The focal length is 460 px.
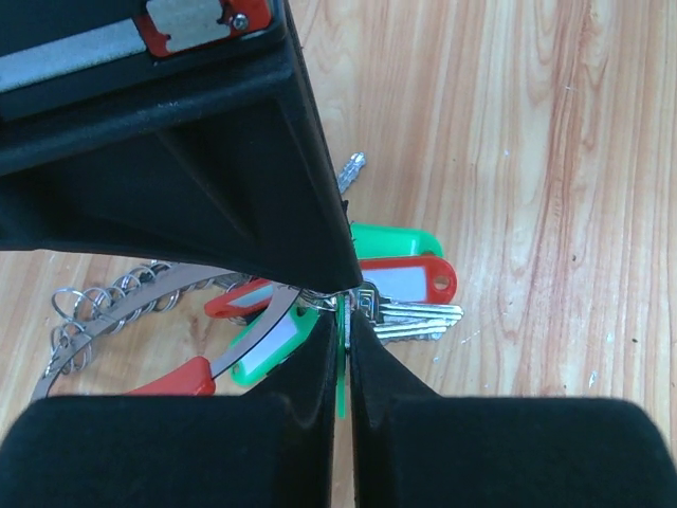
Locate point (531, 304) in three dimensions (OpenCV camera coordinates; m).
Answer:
(0.075, 0.019, 0.174)

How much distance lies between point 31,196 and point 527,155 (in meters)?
0.17

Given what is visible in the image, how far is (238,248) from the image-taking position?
0.11 meters

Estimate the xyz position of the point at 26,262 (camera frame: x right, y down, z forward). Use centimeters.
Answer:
(-16.1, 0.5, 23.8)

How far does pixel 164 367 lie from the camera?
8.02 inches

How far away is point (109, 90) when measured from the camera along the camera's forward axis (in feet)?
0.23

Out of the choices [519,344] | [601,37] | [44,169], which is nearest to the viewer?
[44,169]

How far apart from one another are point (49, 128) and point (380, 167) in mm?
149

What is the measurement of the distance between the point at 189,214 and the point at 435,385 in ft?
0.39

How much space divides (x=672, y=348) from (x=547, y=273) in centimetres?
4.9

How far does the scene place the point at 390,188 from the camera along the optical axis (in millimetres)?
201

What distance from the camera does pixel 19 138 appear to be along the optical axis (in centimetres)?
7.1

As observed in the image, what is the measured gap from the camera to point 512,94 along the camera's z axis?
0.20 metres

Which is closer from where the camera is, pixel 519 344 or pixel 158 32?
pixel 158 32

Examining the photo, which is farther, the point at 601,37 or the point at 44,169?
the point at 601,37

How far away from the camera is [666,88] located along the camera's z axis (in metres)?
0.18

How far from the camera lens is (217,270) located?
207mm
